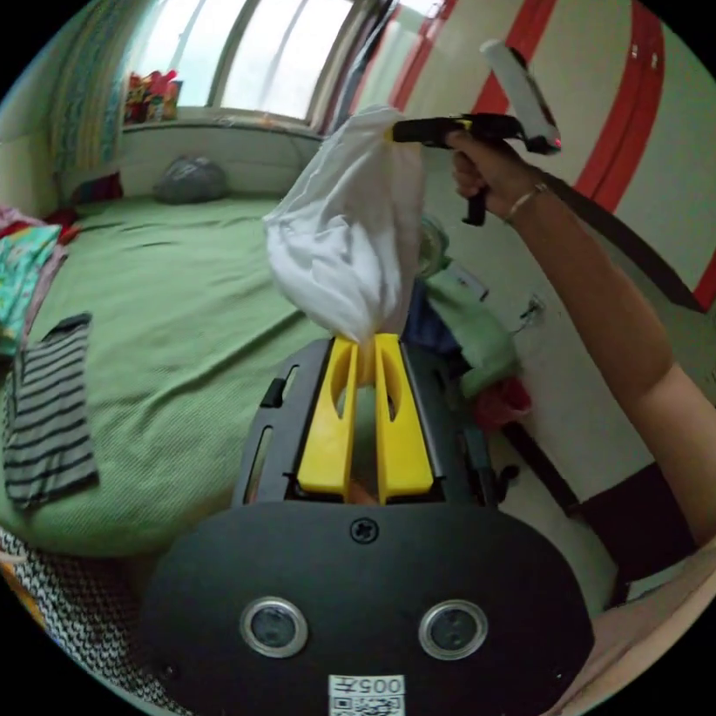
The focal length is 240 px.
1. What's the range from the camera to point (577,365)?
95.5 cm
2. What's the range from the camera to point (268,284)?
76.3 cm
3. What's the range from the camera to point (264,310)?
68.1 cm
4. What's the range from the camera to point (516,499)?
107.0 cm
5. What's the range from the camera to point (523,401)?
116.4 cm
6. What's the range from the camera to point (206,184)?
107.1 cm
